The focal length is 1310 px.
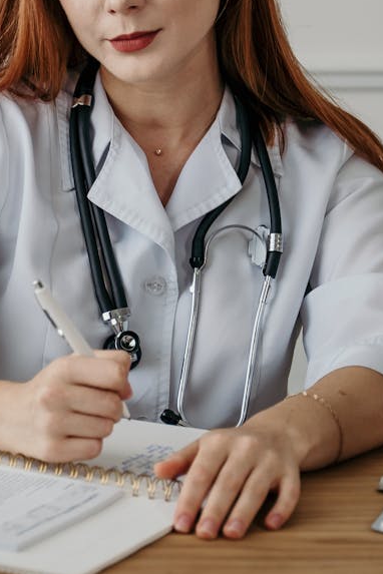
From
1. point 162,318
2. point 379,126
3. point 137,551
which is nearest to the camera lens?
point 137,551

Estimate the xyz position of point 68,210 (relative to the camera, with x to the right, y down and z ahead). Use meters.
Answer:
(-0.17, -0.10, 1.77)

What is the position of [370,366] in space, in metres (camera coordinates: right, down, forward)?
(0.21, 0.09, 1.55)

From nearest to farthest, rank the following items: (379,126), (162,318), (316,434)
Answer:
(316,434) → (162,318) → (379,126)

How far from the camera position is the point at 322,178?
181cm

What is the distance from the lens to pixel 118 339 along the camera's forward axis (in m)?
1.67

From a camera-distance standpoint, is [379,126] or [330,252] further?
[379,126]

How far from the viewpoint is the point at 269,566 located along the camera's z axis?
1.06m

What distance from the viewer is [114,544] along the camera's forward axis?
1.08m

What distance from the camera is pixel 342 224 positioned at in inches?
70.2

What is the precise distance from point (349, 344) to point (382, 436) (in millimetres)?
153

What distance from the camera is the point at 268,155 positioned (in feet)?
5.98

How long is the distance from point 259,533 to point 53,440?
22cm

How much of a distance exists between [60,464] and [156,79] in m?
0.63

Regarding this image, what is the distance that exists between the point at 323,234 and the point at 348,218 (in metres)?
0.04

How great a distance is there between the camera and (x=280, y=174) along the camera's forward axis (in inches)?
71.9

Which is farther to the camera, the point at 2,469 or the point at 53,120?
the point at 53,120

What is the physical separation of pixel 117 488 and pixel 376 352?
17.8 inches

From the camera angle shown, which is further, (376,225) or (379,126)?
(379,126)

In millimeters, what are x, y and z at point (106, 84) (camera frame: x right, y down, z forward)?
(-121, -290, 1860)

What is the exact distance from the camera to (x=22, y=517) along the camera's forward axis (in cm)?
112

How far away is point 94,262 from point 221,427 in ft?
0.96

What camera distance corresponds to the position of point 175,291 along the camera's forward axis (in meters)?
1.74
